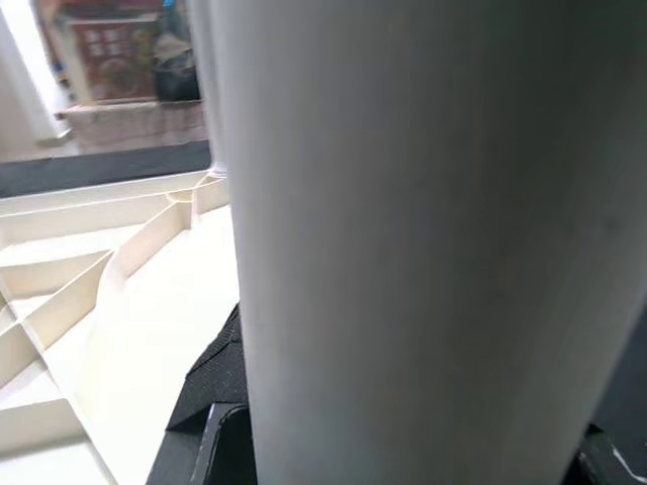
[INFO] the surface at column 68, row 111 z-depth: 93.1 cm.
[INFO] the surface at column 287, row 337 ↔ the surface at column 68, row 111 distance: 109.5 cm.
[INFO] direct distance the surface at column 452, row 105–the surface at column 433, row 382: 3.3 cm.
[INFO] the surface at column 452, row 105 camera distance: 3.8 cm.
